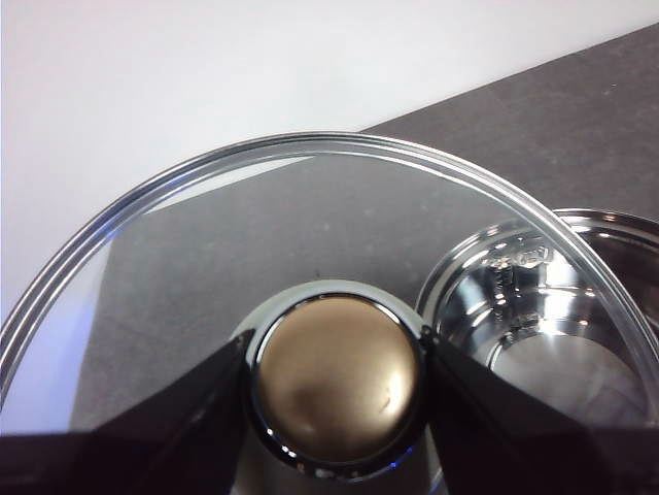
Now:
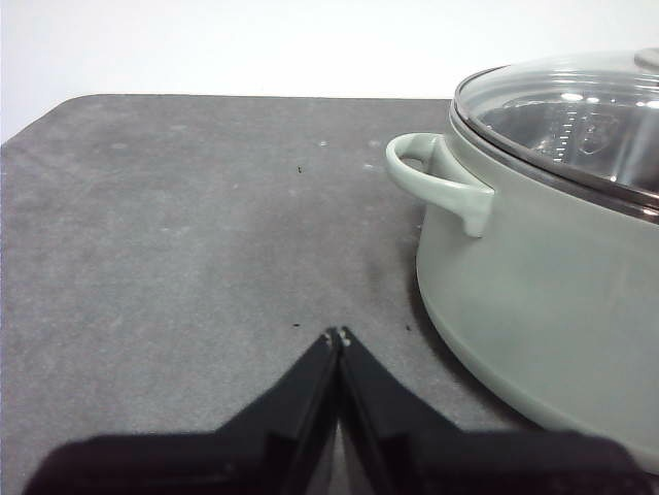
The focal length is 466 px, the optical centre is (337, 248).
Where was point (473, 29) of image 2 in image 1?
[431, 62]
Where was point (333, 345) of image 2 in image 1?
on the gripper
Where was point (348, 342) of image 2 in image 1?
on the gripper
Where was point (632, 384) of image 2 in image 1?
out of view
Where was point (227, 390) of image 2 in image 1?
out of view
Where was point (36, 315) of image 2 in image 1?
out of view
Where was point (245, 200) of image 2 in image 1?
hidden
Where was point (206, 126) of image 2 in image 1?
[237, 243]
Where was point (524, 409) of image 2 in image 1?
out of view
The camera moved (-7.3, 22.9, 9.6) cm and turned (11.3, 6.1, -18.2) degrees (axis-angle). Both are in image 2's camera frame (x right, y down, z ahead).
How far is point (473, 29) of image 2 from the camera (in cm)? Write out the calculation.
Match in image 1: (431, 62)
Lens distortion: small
With the camera's turn undone = (431, 62) rotated by (-11.3, -6.1, 18.2) degrees = (413, 191)
Parallax in y = 191 − 29 = 162 px
Pixels from centre = 191 − 248 = -57 px
Depth = (focal length × move down − pixels from centre × move ahead) ÷ parallax = (466 × 22.9 − (-57) × 9.6) ÷ 162 = (10671.4 − (-547.2)) ÷ 162 = 11218.6 ÷ 162 = 69.3 cm
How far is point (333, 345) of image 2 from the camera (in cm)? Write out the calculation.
Match in image 1: it moves with the camera, so can't triangulate
Depth ≈ 11.6 cm
